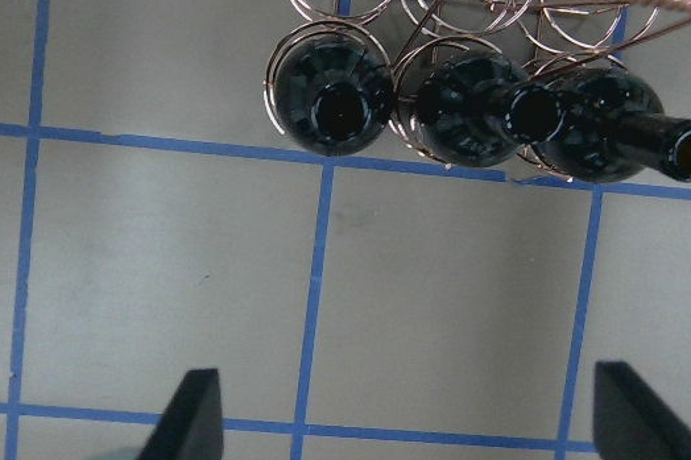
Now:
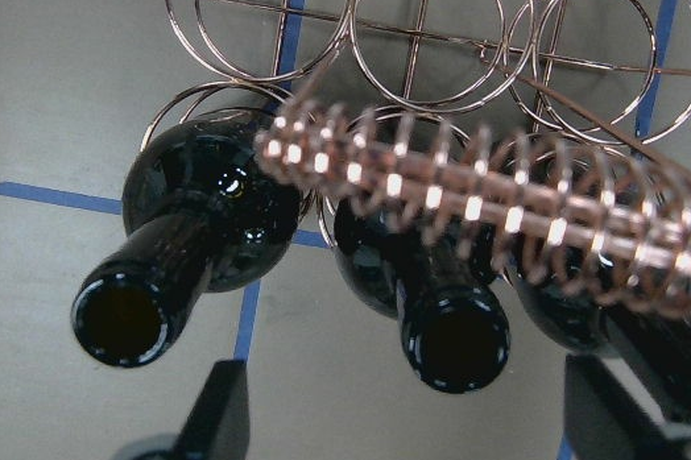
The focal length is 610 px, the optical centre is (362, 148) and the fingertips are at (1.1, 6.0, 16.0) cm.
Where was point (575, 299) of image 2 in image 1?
[588, 138]
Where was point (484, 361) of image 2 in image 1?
[548, 115]
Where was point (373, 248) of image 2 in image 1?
[453, 113]
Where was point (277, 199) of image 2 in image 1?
[383, 88]
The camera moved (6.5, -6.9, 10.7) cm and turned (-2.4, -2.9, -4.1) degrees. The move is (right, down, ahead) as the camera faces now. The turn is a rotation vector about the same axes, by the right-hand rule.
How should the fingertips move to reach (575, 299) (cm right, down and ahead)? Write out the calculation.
Match in image 1: (588, 138)
Lens distortion: small
Without the rotation = (588, 138) rotated by (2.4, 2.9, 4.1) degrees = (625, 130)
Parallax in y = 130 − 299 = -169 px
Pixels from centre = 130 − 148 = -18 px
Depth = (focal length × move down − pixels from centre × move ahead) ÷ parallax = (610 × (-6.9) − (-18) × 10.7) ÷ (-169) = (-4209 − (-192.6)) ÷ (-169) = -4016.4 ÷ (-169) = 23.8 cm
Right of the camera = (x − centre x) × depth ÷ focal length = (575 − 362) × 23.8 ÷ 610 = 8.3 cm
Down from the camera = (y − centre y) × depth ÷ focal length = (299 − 148) × 23.8 ÷ 610 = 5.9 cm
From the fingertips = (right, down, depth) − fingertips = (8.3, 5.9, 23.8) − (1.1, 6.0, 16.0) = (7.2, -0.1, 7.8) cm
Between the fingers? no
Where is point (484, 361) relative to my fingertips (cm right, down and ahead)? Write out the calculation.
Match in image 1: (548, 115)
Lens distortion: small
Without the rotation = (548, 115) rotated by (2.4, 2.9, 4.1) degrees = (586, 103)
Parallax in y = 103 − 361 = -258 px
Pixels from centre = 103 − 148 = -45 px
Depth = (focal length × move down − pixels from centre × move ahead) ÷ parallax = (610 × (-6.9) − (-45) × 10.7) ÷ (-258) = (-4209 − (-481.5)) ÷ (-258) = -3727.5 ÷ (-258) = 14.4 cm
Right of the camera = (x − centre x) × depth ÷ focal length = (484 − 362) × 14.4 ÷ 610 = 2.9 cm
Down from the camera = (y − centre y) × depth ÷ focal length = (361 − 148) × 14.4 ÷ 610 = 5.0 cm
From the fingertips = (right, down, depth) − fingertips = (2.9, 5.0, 14.4) − (1.1, 6.0, 16.0) = (1.8, -1.0, -1.6) cm
Between the fingers? maybe
